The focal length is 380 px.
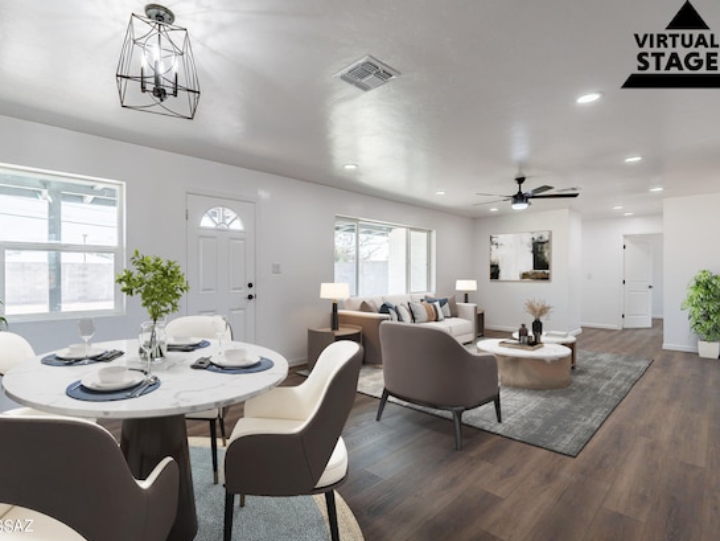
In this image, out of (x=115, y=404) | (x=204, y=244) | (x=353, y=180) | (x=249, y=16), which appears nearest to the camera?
(x=115, y=404)

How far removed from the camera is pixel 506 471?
2446 mm

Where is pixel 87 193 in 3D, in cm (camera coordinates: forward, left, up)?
(338, 252, 71)

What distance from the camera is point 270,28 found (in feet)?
6.15

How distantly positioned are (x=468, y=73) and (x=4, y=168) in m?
3.63

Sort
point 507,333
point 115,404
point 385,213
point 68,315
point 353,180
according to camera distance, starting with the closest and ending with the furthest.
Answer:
point 115,404 → point 68,315 → point 353,180 → point 385,213 → point 507,333

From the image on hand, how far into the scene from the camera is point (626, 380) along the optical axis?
14.8ft

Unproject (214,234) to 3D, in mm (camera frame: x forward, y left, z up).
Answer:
(4188, 1636, 401)

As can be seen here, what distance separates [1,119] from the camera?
285 cm

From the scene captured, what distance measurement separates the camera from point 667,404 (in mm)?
3767

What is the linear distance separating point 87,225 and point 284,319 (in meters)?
2.38

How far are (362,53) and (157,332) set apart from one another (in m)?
1.83

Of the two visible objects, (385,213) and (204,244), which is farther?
(385,213)

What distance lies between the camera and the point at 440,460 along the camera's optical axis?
2.56 metres

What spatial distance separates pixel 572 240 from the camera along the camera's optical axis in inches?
296

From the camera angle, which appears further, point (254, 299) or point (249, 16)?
point (254, 299)

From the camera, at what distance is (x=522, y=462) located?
2574 mm

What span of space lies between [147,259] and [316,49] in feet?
4.68

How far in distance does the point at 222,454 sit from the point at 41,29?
2.65 metres

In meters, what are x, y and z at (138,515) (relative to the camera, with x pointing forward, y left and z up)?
(0.97, 0.58, -0.64)

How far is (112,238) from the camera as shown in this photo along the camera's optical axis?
3498 millimetres

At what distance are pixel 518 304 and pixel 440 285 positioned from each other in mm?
1700
